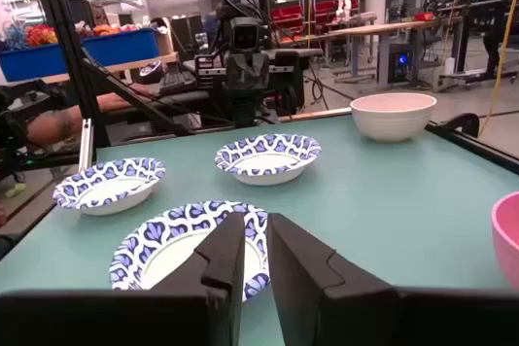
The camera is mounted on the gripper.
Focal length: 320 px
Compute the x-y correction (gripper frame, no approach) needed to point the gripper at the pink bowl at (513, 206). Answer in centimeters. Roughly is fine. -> 23 centimeters to the right; 6 centimeters down.
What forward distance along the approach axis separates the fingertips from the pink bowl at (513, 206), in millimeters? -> Around 143 millimeters.
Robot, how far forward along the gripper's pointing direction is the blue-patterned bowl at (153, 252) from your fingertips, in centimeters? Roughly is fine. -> Around 22 centimeters.
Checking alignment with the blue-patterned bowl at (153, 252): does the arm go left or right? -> Left.
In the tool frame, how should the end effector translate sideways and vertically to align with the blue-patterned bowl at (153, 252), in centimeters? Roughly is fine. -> 10 centimeters to the left; 16 centimeters down.
